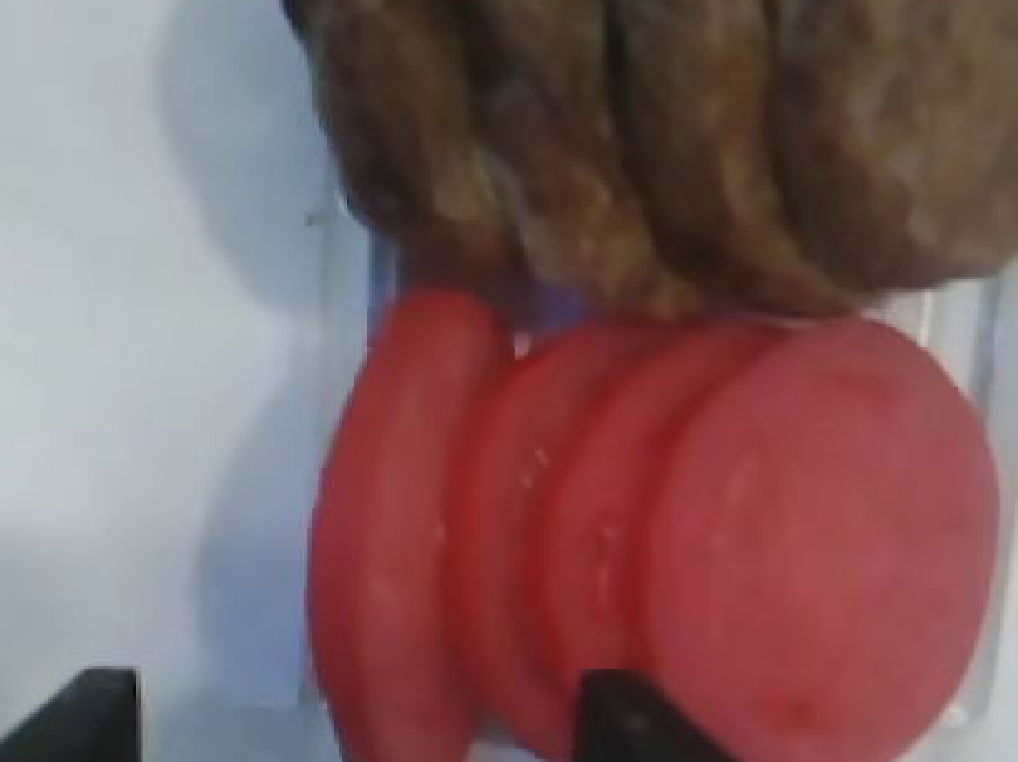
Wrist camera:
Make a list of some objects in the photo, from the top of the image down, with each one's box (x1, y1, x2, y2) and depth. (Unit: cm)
red tomato slice: [445, 324, 661, 762]; 19.7 cm
red tomato slice: [525, 324, 782, 694]; 20.0 cm

